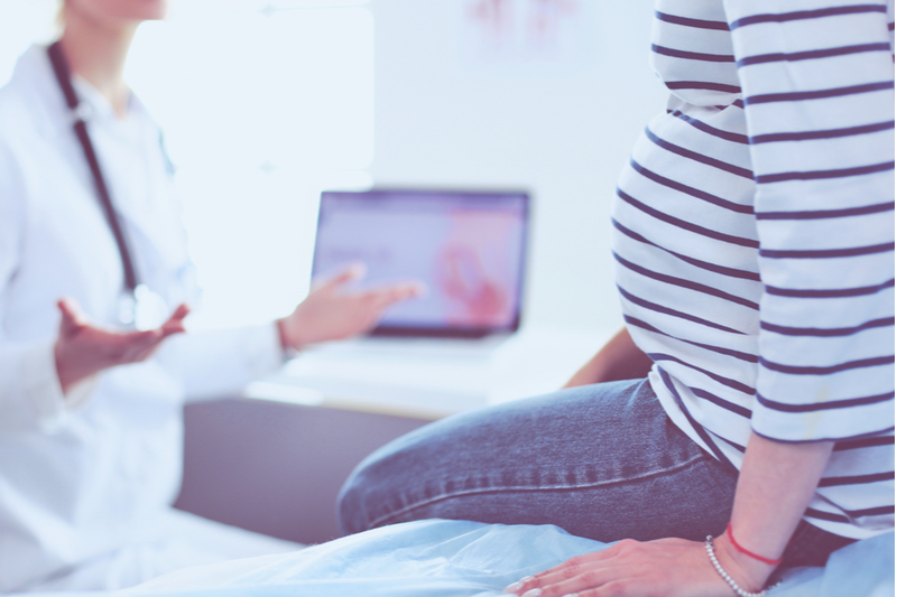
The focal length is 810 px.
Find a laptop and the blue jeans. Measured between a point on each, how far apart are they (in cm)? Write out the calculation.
Laptop: at (434, 258), depth ≈ 139.6 cm
Blue jeans: at (562, 474), depth ≈ 70.3 cm
Gap in the image plane ≈ 25.5 cm
Depth gap = 139.6 - 70.3 = 69.3 cm
Distance = sqrt(gap in the image plane^2 + depth gap^2) = sqrt(25.5^2 + 69.3^2) = 73.8 cm
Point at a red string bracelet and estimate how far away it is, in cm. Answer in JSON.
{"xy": [749, 552], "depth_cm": 61.8}
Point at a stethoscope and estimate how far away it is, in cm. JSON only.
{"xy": [135, 290], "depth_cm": 108.2}
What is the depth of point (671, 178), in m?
0.652
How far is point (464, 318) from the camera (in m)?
1.385
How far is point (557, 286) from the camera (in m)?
1.812
